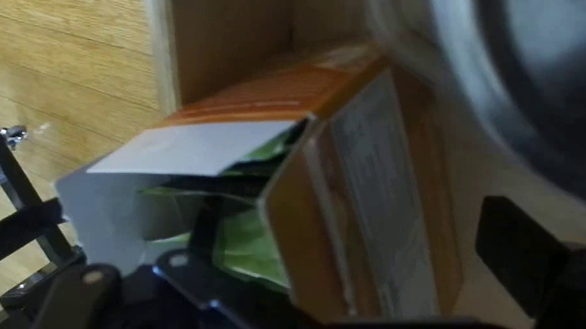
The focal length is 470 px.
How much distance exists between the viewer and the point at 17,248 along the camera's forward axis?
1.251 metres

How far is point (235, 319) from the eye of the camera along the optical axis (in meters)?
0.087

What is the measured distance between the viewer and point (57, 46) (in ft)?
3.893

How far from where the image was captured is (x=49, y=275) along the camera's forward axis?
1.262 ft

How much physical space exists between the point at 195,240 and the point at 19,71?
4.764 ft

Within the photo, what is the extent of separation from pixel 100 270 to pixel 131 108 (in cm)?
112.3

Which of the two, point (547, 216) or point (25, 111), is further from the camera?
point (25, 111)

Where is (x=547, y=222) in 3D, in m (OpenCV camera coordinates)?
(0.110, 0.025, 0.214)

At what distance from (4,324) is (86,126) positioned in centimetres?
102.9

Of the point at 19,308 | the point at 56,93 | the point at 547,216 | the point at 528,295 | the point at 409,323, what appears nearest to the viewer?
the point at 409,323

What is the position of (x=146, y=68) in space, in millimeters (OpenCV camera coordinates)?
(-337, -222, 1067)

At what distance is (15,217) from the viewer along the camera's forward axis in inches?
49.92

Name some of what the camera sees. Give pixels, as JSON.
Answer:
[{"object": "box", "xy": [384, 198]}, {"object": "jar", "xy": [571, 31]}, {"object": "packets", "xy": [255, 243]}]

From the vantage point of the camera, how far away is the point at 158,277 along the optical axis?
4.33 inches

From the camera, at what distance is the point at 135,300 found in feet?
0.354

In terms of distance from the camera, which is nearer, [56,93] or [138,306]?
[138,306]

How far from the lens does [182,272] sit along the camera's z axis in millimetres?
109

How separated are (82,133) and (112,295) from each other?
4.369 feet
